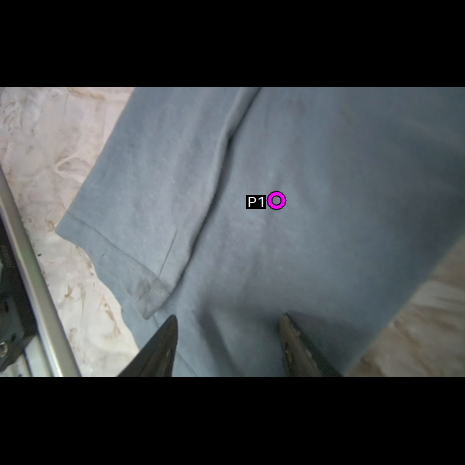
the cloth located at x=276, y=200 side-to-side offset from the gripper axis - 3.2 cm to the right
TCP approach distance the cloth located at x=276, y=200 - 3.8 cm
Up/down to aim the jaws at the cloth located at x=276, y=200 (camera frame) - up
